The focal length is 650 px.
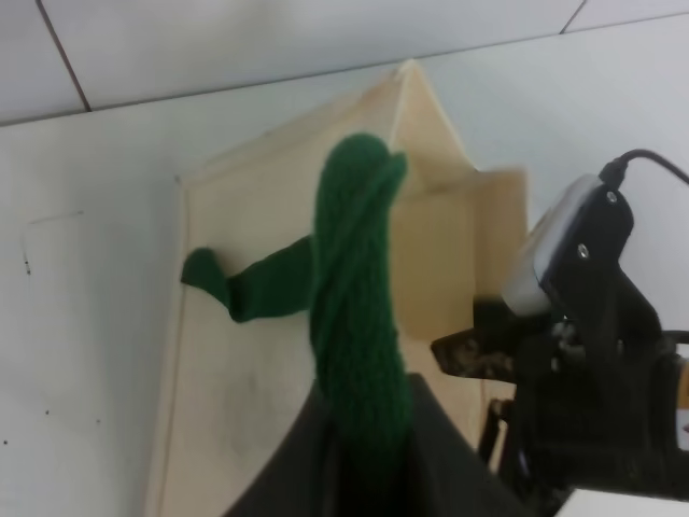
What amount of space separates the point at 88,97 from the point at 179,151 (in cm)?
5.7

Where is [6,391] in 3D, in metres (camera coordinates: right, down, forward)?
(-0.174, 0.065, 0.335)

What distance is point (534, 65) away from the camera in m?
0.495

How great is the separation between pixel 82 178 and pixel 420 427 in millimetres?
325

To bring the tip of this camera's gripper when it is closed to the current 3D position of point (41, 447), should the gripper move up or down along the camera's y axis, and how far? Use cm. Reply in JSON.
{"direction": "down", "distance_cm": 6.3}

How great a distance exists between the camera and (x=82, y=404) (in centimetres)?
34.1

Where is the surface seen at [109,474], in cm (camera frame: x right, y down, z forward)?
(-12.3, 10.8, 33.6)

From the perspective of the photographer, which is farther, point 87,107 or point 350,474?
point 87,107

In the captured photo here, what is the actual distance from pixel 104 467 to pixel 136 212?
0.452ft

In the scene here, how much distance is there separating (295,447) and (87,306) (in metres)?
0.292

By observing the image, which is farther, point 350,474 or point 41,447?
point 41,447

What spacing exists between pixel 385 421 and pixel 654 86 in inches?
19.71

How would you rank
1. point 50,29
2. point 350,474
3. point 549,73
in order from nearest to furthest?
point 350,474 → point 50,29 → point 549,73

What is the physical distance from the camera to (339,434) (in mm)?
96

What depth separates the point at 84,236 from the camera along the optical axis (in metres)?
0.363

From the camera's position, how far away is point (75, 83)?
0.361 meters

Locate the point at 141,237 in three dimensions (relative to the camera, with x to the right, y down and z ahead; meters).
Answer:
(-0.117, -0.014, 0.369)

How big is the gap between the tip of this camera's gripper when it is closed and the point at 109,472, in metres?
0.259

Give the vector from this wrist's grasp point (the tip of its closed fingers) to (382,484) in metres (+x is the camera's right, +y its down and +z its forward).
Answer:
(0.001, 0.002, -0.029)

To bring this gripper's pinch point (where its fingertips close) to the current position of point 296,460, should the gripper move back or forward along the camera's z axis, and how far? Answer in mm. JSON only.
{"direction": "back", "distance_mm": 33}

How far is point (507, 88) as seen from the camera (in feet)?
1.597

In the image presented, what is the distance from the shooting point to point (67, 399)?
1.115 ft

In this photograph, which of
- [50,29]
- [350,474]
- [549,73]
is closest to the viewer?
[350,474]

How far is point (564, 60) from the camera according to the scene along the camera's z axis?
0.499m

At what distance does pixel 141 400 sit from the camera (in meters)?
0.347

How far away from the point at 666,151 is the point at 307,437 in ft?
1.589
